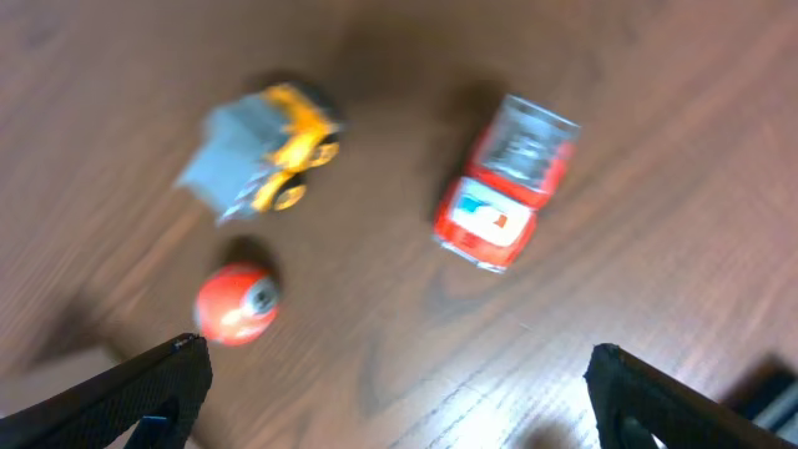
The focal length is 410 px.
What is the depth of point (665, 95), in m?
0.276
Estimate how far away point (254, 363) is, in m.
0.339
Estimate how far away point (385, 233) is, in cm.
31.7
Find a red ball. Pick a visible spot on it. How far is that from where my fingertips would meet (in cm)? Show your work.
Where the fingertips would meet: pixel (394, 371), depth: about 9.5 cm
Red ball: pixel (237, 298), depth: about 28.5 cm
Forward = object depth - fingertip depth = 28.5 - 9.5 = 19.0 cm
Right of the fingertips: about -11.1 cm
Down from the fingertips: about 1.9 cm
Total distance = sqrt(forward^2 + right^2 + down^2) = sqrt(19.0^2 + (-11.1)^2 + 1.9^2) = 22.1 cm
